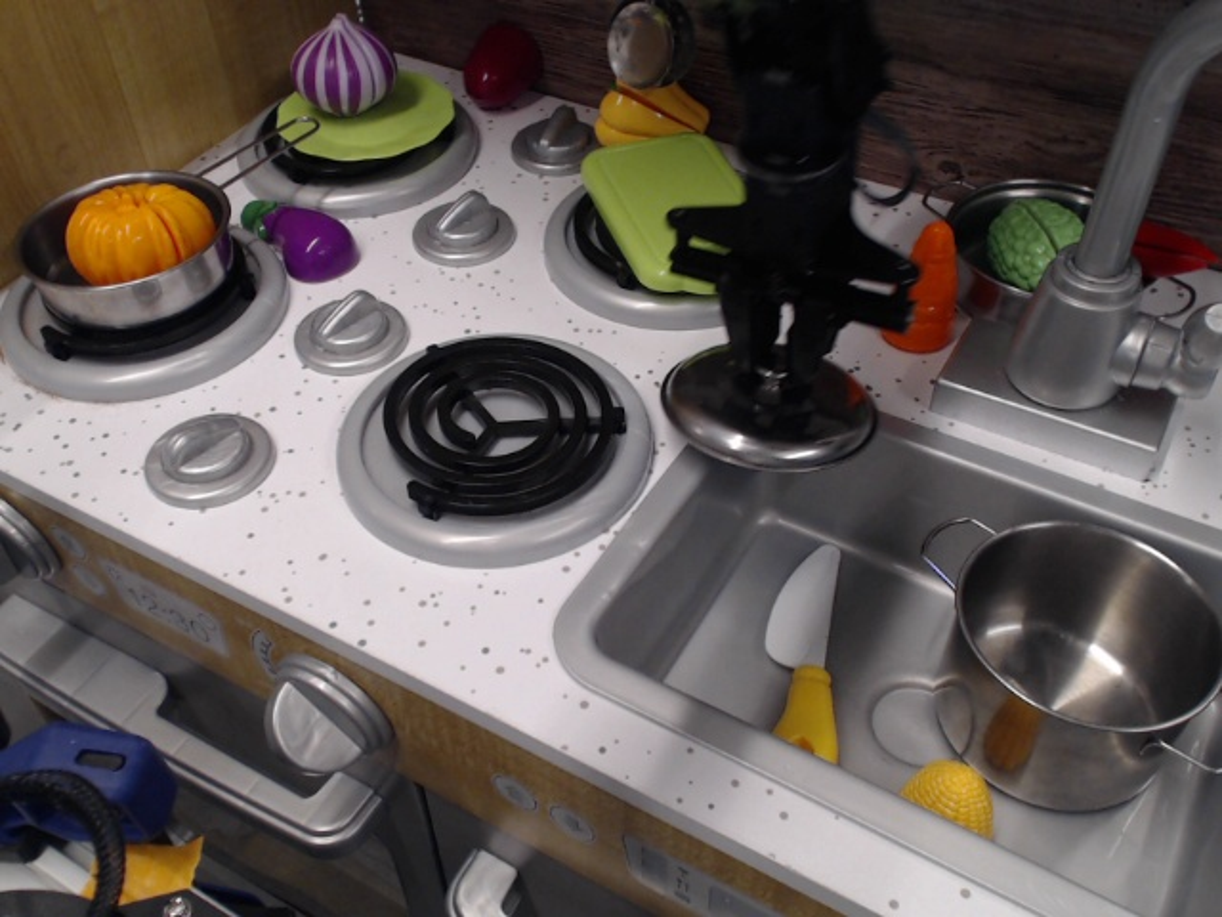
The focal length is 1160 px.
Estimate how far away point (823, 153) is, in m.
0.407
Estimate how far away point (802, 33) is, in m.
0.396
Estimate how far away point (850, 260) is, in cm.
43.7
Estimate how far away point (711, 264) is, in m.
0.472
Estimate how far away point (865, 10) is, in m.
0.371
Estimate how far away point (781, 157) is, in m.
0.408
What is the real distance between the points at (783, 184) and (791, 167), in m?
0.006
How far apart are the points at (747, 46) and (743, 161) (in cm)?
3.8
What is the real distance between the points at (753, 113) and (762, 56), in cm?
2.0
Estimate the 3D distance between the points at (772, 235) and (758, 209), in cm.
1.2
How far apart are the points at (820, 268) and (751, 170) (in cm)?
5.0
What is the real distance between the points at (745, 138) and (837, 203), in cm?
5.1
